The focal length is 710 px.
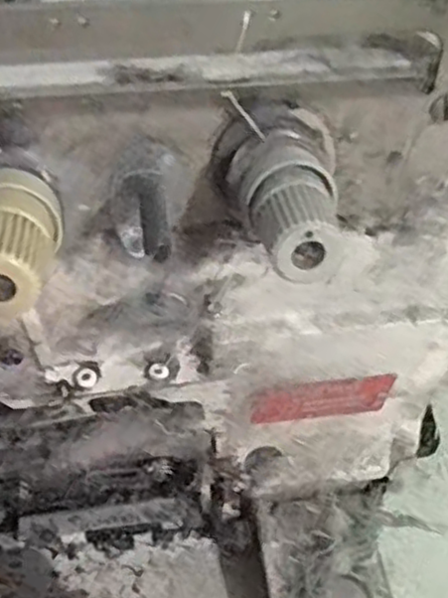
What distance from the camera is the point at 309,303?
235mm

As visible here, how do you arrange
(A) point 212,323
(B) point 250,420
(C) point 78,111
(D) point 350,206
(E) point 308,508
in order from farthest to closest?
(E) point 308,508 > (B) point 250,420 > (A) point 212,323 > (D) point 350,206 > (C) point 78,111

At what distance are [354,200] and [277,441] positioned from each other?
0.440 ft

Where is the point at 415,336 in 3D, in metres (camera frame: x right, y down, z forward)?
(0.068, 0.013, 0.249)

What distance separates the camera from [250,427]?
0.949 feet

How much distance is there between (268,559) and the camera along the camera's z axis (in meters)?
0.27

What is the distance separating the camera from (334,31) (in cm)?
17.5

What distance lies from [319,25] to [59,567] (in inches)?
9.21

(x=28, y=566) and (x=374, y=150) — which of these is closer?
(x=374, y=150)

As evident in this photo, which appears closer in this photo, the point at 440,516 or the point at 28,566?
the point at 28,566

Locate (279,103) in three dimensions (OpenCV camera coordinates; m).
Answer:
(0.014, -0.048, 0.183)

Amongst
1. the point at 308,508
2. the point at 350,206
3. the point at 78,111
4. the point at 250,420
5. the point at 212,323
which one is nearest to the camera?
the point at 78,111

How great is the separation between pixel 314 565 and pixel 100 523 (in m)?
0.10

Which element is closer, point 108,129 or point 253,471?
point 108,129

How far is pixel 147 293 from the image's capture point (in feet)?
0.72

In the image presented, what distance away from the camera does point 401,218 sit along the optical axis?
0.699ft

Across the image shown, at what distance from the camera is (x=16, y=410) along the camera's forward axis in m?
0.25

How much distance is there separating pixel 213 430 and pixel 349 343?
6.9 centimetres

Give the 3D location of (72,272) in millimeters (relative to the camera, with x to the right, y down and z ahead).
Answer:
(-44, -7, 211)

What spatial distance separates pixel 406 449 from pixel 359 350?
92 millimetres

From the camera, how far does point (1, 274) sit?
0.496ft

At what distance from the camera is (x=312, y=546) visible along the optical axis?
31.2 centimetres
